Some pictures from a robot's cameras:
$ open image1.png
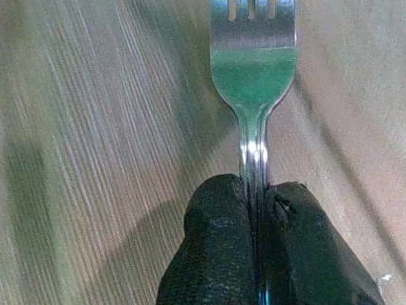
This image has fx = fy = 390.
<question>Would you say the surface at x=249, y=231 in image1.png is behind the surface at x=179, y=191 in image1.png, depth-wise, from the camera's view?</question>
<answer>Nope.</answer>
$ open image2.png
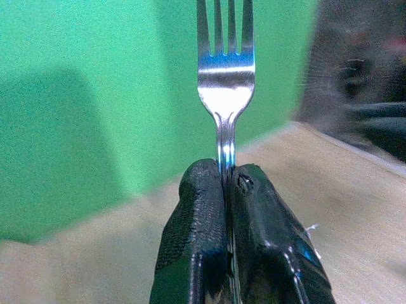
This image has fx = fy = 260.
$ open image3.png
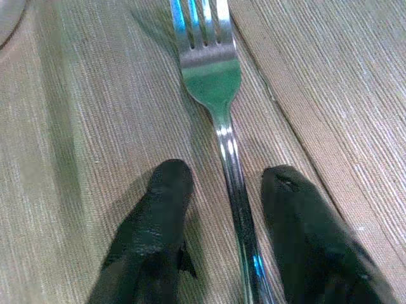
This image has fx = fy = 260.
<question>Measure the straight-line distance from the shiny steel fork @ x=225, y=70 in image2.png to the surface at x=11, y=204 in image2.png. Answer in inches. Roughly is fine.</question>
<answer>roughly 11 inches</answer>
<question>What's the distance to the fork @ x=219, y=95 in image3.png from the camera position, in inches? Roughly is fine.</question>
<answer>Roughly 4 inches from the viewpoint.</answer>
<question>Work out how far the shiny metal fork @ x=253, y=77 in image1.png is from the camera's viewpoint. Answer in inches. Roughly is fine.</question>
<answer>Maybe 4 inches.</answer>
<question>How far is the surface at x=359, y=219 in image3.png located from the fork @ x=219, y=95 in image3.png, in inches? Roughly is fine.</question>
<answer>Estimated: 3 inches.</answer>
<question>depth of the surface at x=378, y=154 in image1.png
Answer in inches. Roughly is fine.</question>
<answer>Roughly 5 inches.</answer>
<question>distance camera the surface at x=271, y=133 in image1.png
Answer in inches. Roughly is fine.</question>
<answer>5 inches.</answer>
